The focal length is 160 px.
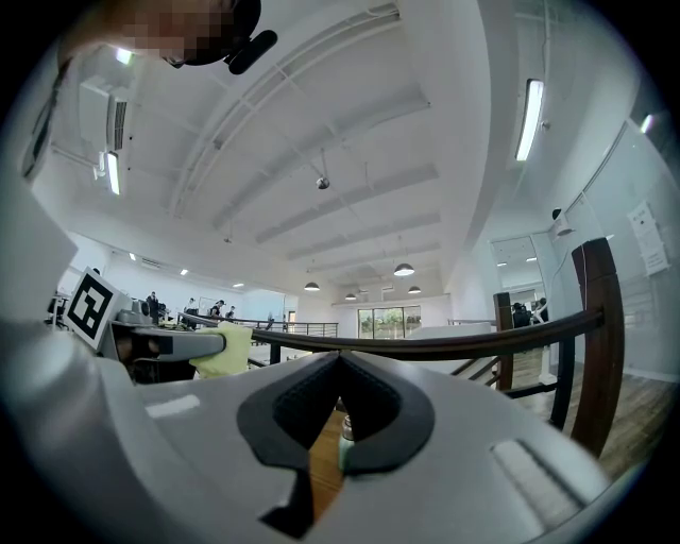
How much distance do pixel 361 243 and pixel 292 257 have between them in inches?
104.16

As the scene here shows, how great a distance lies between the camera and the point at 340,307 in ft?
22.208

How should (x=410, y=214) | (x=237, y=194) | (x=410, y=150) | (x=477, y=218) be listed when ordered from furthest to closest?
(x=410, y=214) → (x=237, y=194) → (x=410, y=150) → (x=477, y=218)

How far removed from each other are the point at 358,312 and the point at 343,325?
0.814m

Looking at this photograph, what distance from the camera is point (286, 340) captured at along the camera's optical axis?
0.869 m

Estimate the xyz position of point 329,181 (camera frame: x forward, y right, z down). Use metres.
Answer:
(3.040, -0.194, -1.865)

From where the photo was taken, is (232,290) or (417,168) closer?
(417,168)

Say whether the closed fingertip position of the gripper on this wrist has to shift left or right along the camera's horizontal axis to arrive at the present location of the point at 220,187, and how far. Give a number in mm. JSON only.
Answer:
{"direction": "left", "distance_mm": 2617}

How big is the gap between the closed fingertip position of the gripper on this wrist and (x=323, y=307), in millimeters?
6778

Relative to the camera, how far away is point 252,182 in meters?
2.862

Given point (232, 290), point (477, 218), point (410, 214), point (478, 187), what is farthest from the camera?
point (232, 290)

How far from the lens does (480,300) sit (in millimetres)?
2451

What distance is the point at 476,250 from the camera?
8.158 ft

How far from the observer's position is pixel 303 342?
31.46 inches

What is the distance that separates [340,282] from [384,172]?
4.892 metres

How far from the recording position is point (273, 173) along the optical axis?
2.721m

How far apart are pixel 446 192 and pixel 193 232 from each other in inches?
268.77

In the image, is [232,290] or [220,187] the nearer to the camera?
[220,187]

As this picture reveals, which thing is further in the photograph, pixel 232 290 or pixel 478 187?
pixel 232 290

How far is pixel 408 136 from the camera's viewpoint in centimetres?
203.4

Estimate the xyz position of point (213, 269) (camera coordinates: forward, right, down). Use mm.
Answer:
(4720, -4354, -93)

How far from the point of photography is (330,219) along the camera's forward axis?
4.167 m

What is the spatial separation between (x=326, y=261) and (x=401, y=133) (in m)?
4.869

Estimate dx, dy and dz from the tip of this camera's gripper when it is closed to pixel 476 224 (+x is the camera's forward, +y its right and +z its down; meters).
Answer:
(1.571, 1.792, -0.670)

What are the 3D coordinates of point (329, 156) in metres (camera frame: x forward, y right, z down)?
(2.486, -0.167, -2.040)

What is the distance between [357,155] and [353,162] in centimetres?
15.5

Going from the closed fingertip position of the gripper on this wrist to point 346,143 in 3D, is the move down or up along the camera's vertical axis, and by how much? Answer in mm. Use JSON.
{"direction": "up", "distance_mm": 2077}
